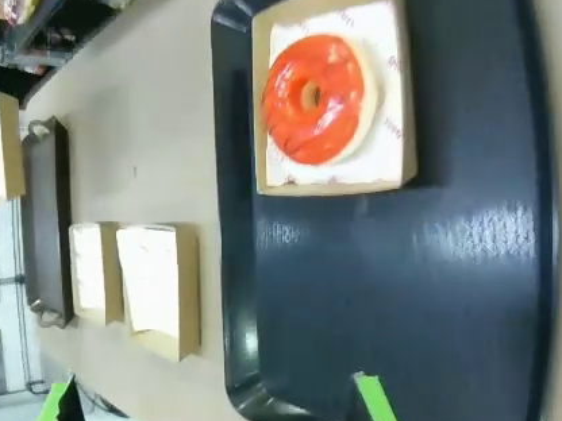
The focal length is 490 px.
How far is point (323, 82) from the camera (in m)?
0.305
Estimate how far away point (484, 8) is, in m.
0.235
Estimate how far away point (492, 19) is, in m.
0.233
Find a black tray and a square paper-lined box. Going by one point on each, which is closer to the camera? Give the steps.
Black tray: pixel (420, 286), depth: about 29.4 cm
Square paper-lined box: pixel (158, 255), depth: about 55.5 cm
Depths: 29.4 < 55.5
Answer: black tray
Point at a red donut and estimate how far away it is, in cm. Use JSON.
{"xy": [320, 93], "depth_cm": 30.9}
